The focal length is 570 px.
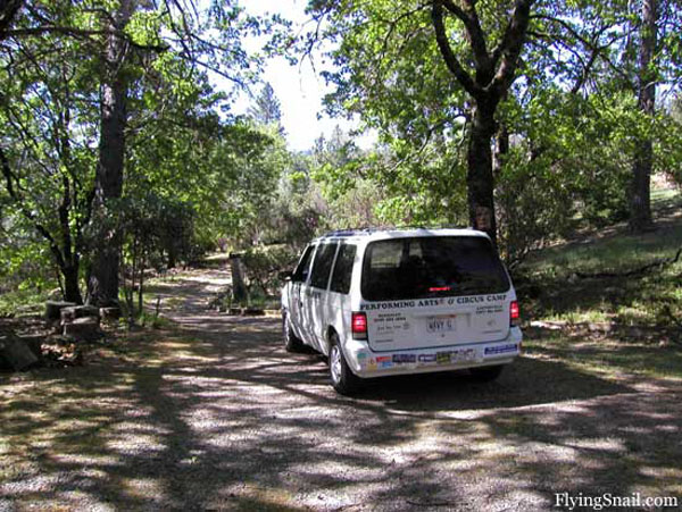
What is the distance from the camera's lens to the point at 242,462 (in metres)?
4.65

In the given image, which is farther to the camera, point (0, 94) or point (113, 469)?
point (0, 94)

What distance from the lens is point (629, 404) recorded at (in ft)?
18.9

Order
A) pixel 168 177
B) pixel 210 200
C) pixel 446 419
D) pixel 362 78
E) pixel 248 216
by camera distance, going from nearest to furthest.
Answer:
pixel 446 419, pixel 362 78, pixel 168 177, pixel 210 200, pixel 248 216

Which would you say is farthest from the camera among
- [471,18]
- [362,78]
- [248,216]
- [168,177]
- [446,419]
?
[248,216]

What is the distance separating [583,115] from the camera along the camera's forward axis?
12.1 metres

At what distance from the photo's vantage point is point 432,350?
19.8 ft

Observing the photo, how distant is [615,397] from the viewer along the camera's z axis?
19.8 feet

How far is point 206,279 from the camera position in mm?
31562

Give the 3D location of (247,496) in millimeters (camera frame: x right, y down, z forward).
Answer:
(-660, 1697, 4008)

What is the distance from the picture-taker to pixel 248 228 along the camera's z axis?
119 feet

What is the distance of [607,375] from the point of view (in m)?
7.03

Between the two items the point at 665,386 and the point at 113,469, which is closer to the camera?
the point at 113,469

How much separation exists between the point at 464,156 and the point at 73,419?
10736mm

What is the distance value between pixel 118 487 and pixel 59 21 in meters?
9.75

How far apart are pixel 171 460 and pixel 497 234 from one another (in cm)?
886

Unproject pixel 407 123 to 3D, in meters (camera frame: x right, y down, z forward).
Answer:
(1.66, -3.32, 14.22)

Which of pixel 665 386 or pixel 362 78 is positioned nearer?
pixel 665 386

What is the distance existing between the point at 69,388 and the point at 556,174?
10.1m

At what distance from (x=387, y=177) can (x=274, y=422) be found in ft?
30.6

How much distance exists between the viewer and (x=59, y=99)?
1163cm

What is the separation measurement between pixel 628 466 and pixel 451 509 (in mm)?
1511

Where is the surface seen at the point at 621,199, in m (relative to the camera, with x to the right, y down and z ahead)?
(10.97, -2.22, 22.28)
